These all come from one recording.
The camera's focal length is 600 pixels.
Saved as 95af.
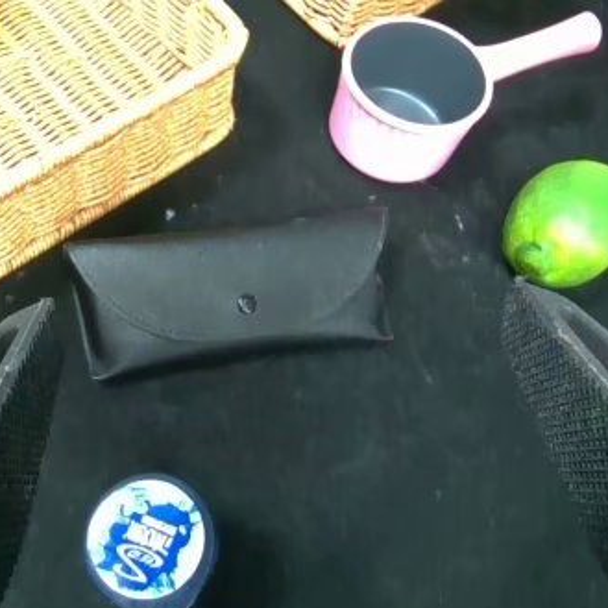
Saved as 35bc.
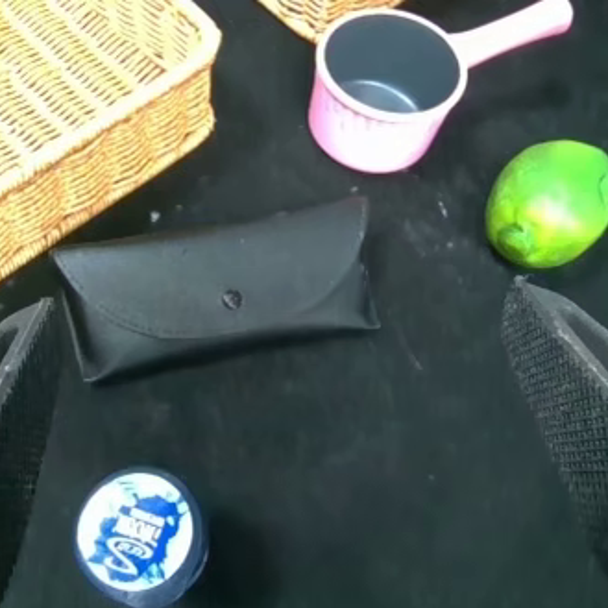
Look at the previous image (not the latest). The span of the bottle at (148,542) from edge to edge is 4.7 centimeters.
